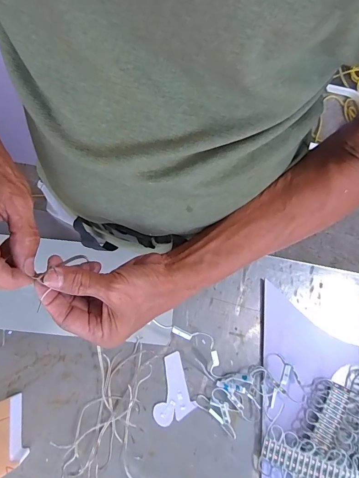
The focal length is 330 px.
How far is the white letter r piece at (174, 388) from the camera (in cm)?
45.5
